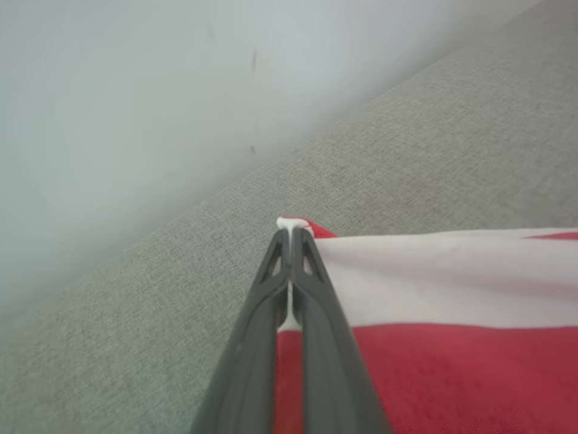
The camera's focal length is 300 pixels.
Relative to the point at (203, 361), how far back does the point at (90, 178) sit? The point at (90, 178) is 6.5 in farther back.
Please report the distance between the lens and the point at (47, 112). The point at (47, 112) sits about 9.1 in away.
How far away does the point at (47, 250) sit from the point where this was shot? 11.4 in.
